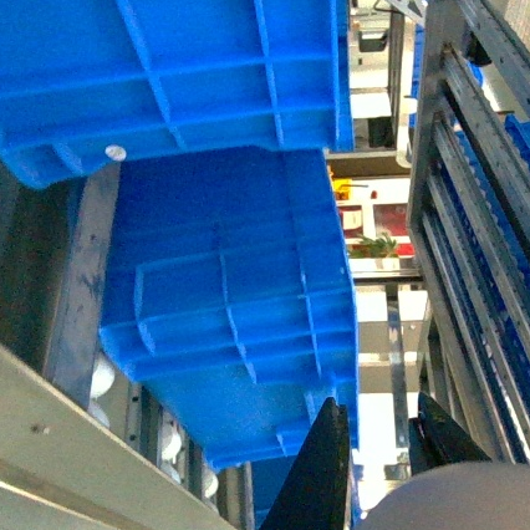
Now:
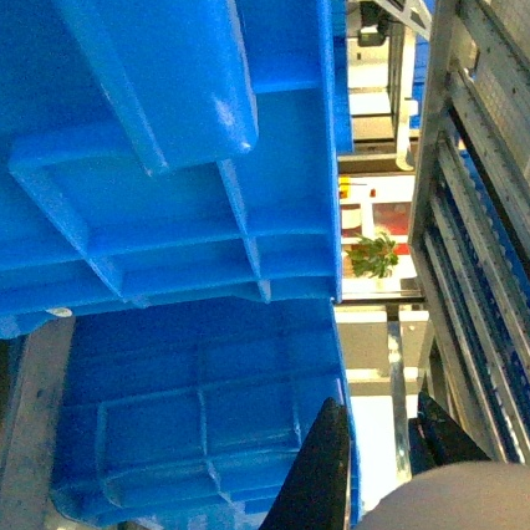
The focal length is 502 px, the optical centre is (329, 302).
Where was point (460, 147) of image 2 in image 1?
[456, 127]
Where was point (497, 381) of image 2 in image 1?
[491, 348]
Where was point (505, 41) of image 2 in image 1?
[495, 19]
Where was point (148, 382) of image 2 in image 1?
[178, 252]
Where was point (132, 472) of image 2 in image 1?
[165, 318]
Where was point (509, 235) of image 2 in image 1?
[500, 202]
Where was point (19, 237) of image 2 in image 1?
[107, 53]
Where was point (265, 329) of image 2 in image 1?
[276, 212]
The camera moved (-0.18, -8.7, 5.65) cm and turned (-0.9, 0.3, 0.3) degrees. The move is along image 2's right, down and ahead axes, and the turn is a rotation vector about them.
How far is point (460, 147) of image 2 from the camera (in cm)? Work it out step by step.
Same point in image 1: (456, 127)
Lens distortion: small
With the camera's turn undone = (456, 127) rotated by (0.9, -0.3, -0.3) degrees = (453, 118)
Parallax in y = 118 − 147 = -29 px
Pixels from centre = 118 − 302 = -184 px
Depth = (focal length × move down − pixels from centre × move ahead) / parallax = (502 × (-8.7) − (-184) × 5.65) / (-29) = (-4367.4 − (-1039.6)) / (-29) = -3327.8 / (-29) = 114.8 cm
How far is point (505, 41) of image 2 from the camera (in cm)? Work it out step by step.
Same point in image 1: (495, 19)
Lens distortion: too large to triangulate
Depth by eye ≈ 78.8 cm
